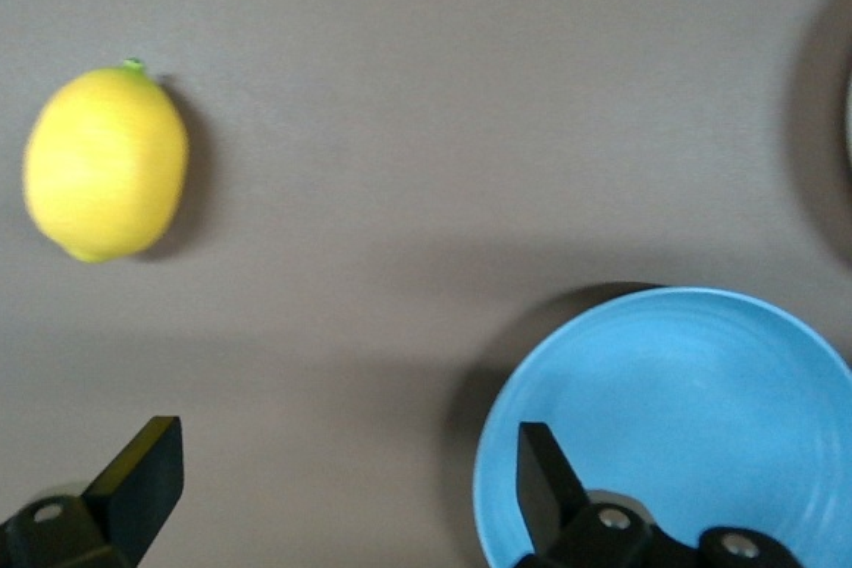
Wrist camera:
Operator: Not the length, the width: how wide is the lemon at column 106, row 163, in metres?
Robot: about 0.067 m
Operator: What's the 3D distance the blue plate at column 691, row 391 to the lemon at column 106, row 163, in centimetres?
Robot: about 29.8 cm
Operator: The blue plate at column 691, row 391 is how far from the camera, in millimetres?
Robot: about 293 mm
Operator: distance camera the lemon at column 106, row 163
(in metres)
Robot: about 0.224 m
